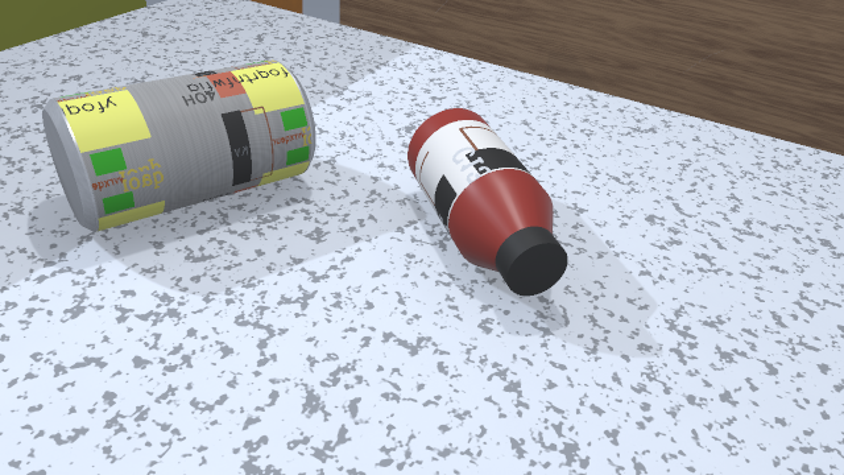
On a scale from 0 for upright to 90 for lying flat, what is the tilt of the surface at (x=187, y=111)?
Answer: 53°.
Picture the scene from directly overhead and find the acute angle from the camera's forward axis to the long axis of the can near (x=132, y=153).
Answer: 50°.
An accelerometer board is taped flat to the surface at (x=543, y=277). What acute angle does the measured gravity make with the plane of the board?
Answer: 0°.
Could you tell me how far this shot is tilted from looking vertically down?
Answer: 54°.
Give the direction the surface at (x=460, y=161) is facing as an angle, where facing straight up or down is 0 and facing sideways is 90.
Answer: 35°.
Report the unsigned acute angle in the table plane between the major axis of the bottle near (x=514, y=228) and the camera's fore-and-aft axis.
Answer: 22°.
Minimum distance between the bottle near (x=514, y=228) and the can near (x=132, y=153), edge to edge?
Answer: 51 millimeters.
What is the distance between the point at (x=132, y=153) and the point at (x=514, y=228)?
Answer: 179 millimeters.
